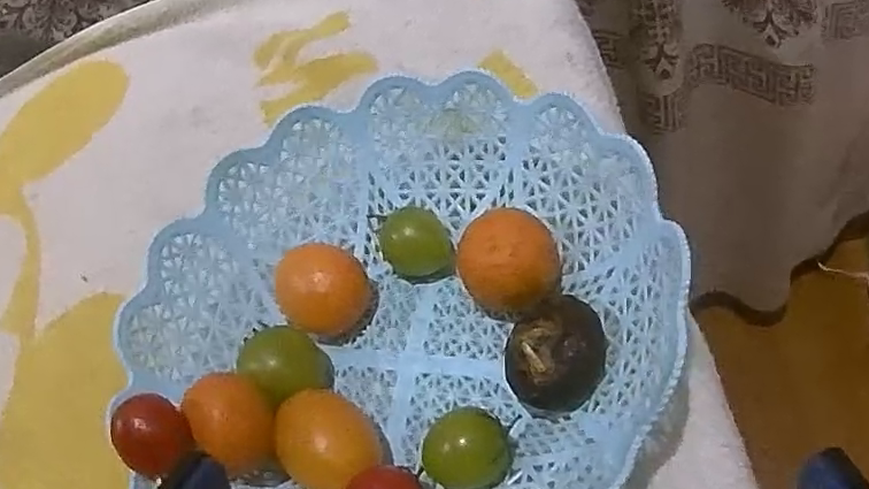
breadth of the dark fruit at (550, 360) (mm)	36
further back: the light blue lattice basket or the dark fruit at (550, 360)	light blue lattice basket
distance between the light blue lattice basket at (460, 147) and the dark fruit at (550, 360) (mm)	110
